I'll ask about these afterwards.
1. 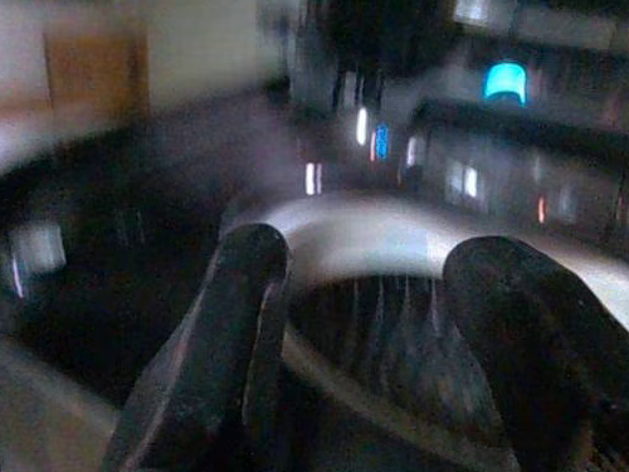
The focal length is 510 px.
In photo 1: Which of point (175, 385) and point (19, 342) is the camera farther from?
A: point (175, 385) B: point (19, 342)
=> B
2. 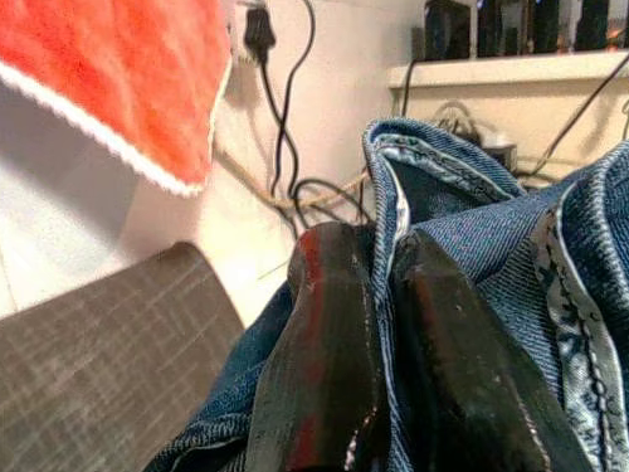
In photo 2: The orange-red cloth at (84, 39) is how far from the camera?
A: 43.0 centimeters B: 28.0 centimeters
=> B
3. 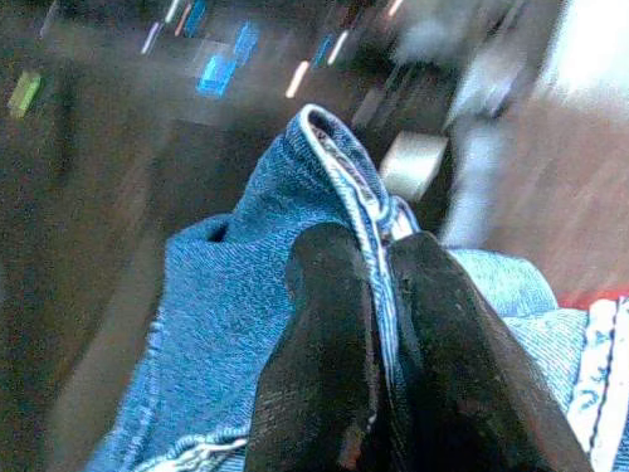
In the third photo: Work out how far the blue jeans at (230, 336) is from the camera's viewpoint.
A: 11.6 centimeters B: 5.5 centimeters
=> A
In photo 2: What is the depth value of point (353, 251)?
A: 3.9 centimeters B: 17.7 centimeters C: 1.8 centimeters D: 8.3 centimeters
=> D
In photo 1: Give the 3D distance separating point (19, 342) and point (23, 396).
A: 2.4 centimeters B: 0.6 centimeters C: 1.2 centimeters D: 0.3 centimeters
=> A
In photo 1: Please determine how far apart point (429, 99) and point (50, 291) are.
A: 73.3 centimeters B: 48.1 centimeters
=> B
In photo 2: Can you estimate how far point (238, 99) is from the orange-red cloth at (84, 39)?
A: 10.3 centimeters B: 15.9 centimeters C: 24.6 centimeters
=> C
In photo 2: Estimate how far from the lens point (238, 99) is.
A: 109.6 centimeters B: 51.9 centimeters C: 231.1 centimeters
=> B
